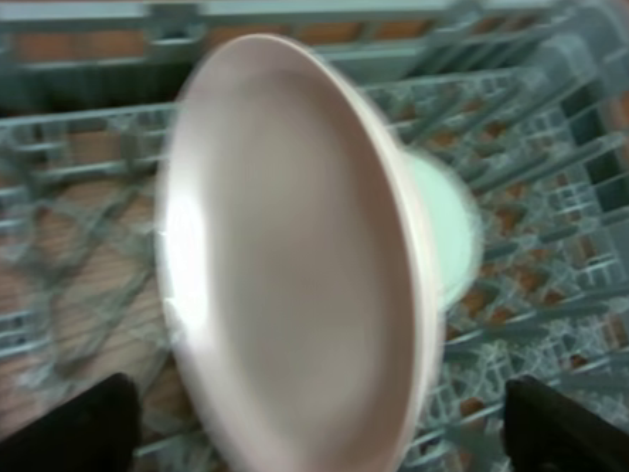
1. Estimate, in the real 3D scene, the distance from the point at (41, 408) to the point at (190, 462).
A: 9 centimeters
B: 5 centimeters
A: 9 centimeters
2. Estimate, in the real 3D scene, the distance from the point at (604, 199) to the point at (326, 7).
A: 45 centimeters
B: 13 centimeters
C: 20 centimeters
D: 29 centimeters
D: 29 centimeters
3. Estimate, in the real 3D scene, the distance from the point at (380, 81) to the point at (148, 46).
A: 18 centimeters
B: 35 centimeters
A: 18 centimeters
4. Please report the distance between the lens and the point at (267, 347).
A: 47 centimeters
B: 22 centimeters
B: 22 centimeters
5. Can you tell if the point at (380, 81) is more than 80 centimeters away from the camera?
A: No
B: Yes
A: No
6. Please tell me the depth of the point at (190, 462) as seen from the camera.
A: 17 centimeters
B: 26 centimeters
B: 26 centimeters
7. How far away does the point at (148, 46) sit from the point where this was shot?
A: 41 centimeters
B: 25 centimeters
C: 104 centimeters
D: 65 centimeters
B: 25 centimeters
